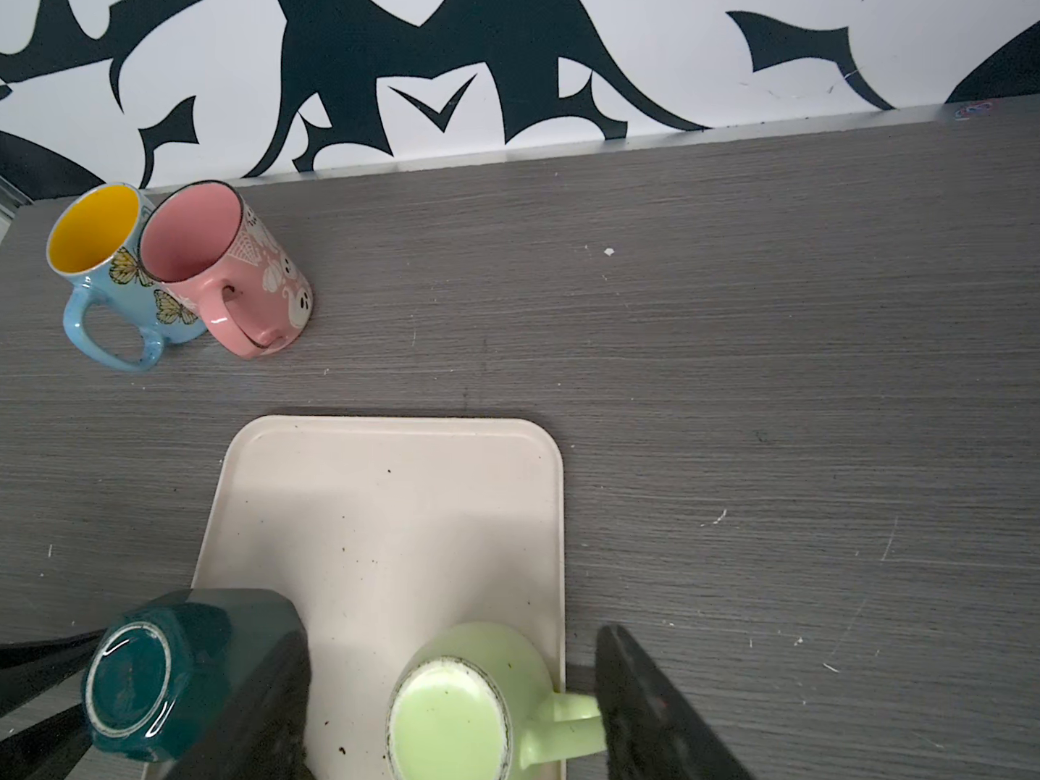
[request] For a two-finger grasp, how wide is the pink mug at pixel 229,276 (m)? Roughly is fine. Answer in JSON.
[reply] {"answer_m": 0.08}
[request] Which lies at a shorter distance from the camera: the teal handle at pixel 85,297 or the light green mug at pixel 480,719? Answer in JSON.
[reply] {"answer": "light green mug"}
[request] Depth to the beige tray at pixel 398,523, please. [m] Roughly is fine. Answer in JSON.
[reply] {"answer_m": 0.36}
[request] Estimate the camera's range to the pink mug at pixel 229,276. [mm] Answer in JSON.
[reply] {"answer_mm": 351}
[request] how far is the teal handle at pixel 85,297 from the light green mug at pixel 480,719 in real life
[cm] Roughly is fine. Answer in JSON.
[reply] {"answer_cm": 39}
